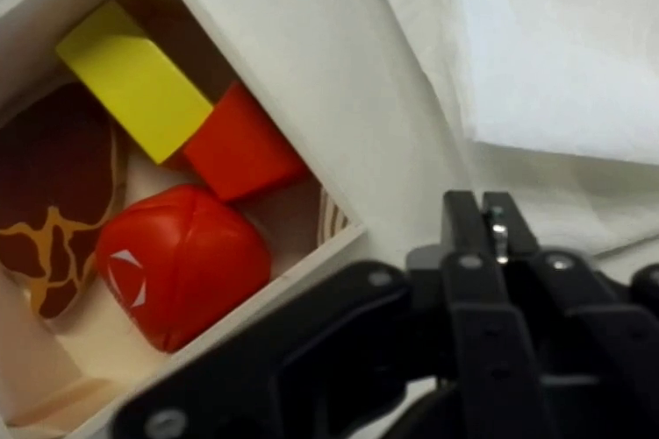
Input: What's the span of the yellow block along its longest direction (inches)?
Output: ~2.3 inches
Input: Determine the physical width of the yellow block. Answer in inches.
Output: ~1.1 inches
Input: Depth estimate for the yellow block, please. Answer in inches.
Output: ~9.4 inches
Input: Compute the depth of the wooden box in camera coordinates. Answer in inches.
Output: ~9.1 inches
